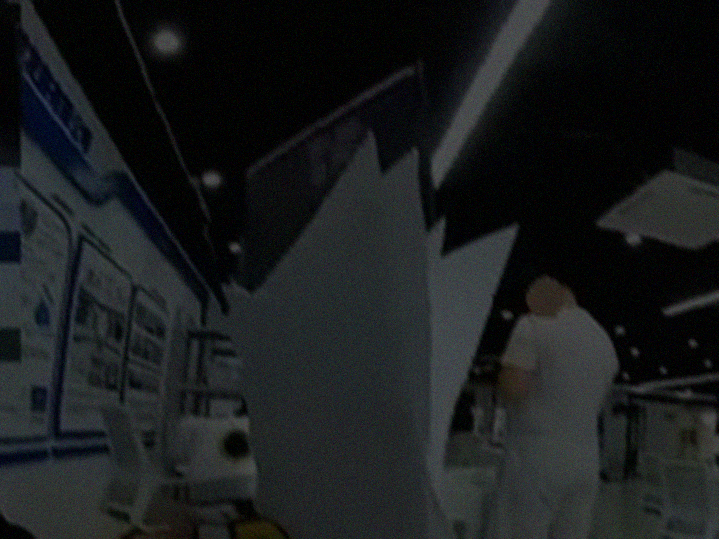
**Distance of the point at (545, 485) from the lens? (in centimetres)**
about 156cm

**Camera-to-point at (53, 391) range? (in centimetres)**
about 240cm

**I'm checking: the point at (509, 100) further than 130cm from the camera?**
yep

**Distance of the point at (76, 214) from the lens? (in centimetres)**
about 265cm

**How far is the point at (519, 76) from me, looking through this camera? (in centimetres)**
about 283cm

